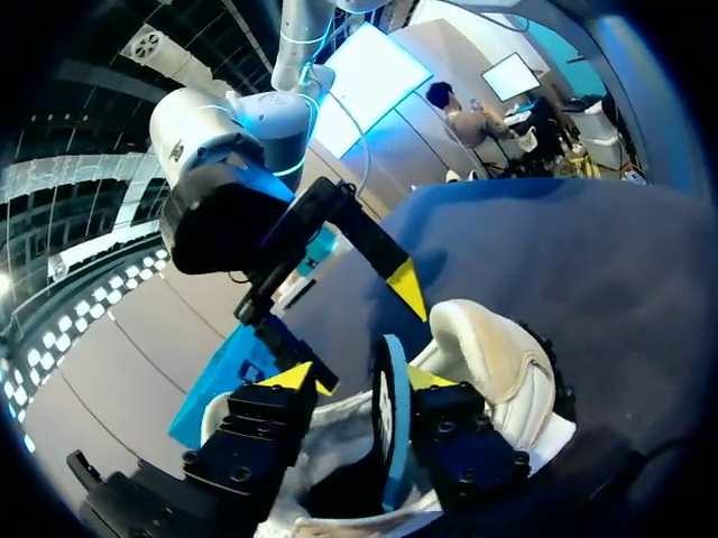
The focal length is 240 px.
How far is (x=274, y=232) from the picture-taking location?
5.93 inches

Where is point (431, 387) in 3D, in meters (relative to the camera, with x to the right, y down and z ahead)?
(0.029, 0.044, 0.082)

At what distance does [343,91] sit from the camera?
1.39 metres

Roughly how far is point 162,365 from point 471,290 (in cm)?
228.1

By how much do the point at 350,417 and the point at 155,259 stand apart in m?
6.76

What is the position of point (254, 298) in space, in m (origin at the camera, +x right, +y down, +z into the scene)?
(-0.080, 0.019, 0.172)

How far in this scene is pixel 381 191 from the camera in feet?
6.62

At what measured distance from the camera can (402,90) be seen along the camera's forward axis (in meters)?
1.28

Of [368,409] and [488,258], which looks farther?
[488,258]

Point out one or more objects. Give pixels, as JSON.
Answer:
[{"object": "blue-edged insole", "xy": [390, 432]}]

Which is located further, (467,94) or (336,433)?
(467,94)

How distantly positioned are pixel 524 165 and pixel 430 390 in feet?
7.30

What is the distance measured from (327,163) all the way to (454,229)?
188.8 centimetres

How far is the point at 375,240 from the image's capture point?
0.14 m

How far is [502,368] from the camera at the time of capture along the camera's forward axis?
0.221ft

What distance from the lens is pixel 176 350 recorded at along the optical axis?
1.65 m

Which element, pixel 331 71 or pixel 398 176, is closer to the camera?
pixel 331 71

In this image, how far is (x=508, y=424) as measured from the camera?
6.1cm
